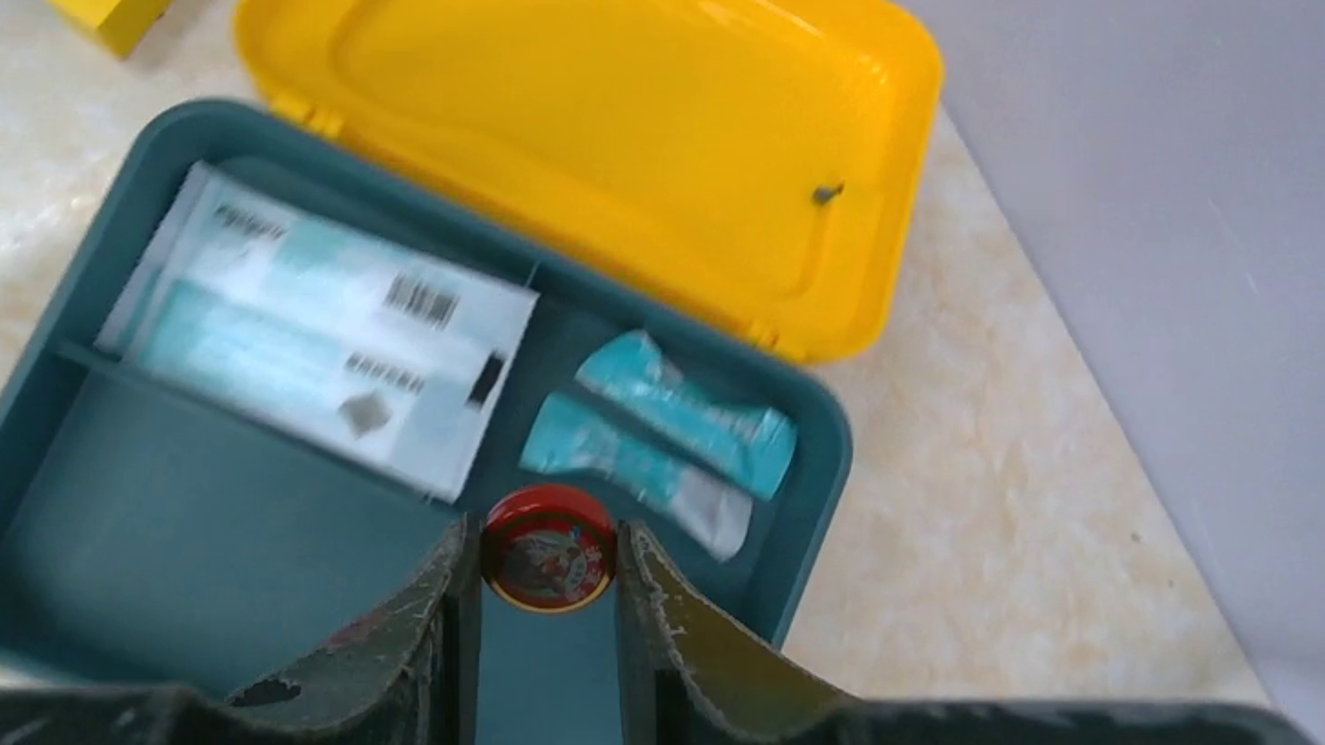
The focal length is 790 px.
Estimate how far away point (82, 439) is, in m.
0.217
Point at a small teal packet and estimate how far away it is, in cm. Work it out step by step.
Pixel: (737, 438)
Endpoints: (601, 348), (787, 466)
Span in pixels = sqrt((787 - 601)^2 + (466 - 348)^2) = 220 px
Physical span ≈ 7.1 cm
Depth = focal length * physical span / span in pixels = 790 * 7.1 / 220 = 25.5 cm
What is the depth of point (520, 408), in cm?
23.9
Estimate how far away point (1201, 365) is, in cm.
34.7
